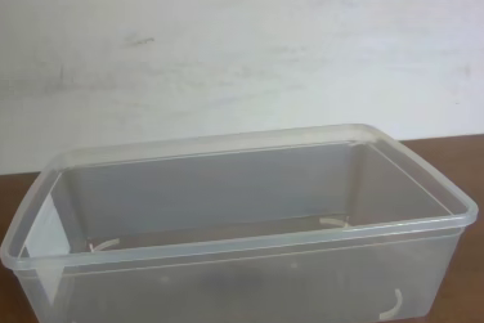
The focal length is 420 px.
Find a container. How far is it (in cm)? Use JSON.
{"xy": [130, 264], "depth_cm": 27.0}
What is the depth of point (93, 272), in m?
0.271
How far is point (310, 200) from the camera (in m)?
0.449
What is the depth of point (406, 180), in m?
0.352
